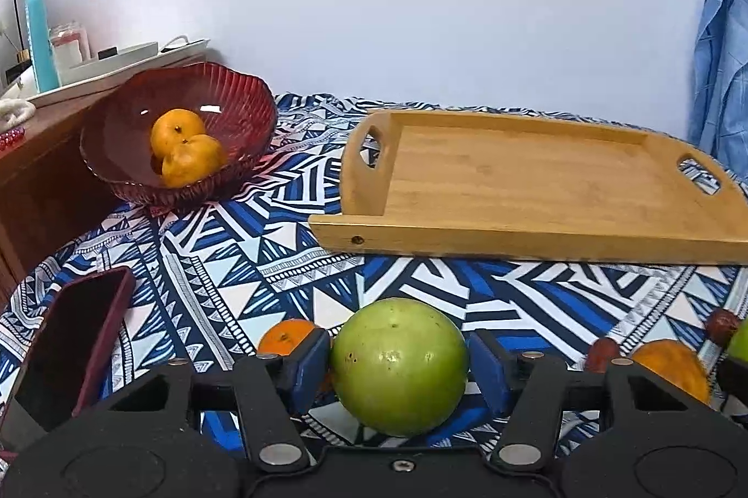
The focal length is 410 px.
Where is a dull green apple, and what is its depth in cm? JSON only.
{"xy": [399, 366], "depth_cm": 13.1}
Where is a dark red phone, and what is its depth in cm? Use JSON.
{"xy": [65, 347], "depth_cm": 18.5}
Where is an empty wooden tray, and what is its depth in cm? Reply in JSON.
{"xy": [541, 177], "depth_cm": 35.3}
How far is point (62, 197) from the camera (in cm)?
31.3
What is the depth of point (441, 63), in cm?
66.8
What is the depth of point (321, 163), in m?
0.410
